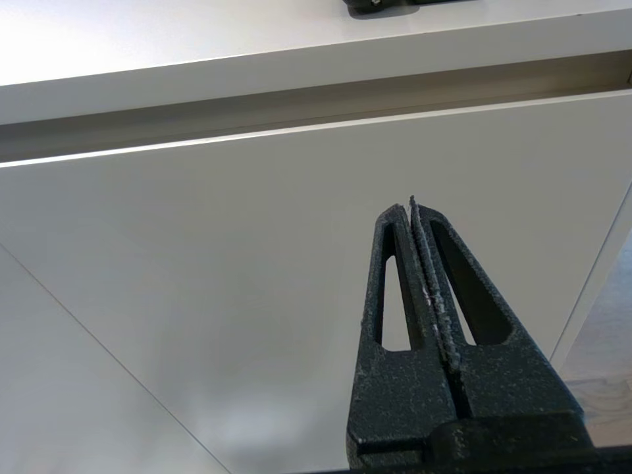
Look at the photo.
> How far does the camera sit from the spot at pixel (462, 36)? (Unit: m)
approximately 0.218 metres
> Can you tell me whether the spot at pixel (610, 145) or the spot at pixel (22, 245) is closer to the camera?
the spot at pixel (610, 145)
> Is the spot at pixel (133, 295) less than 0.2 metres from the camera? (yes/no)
no
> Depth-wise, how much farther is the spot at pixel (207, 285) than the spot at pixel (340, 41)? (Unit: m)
approximately 0.136 metres
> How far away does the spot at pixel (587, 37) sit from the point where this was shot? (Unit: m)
approximately 0.215 metres
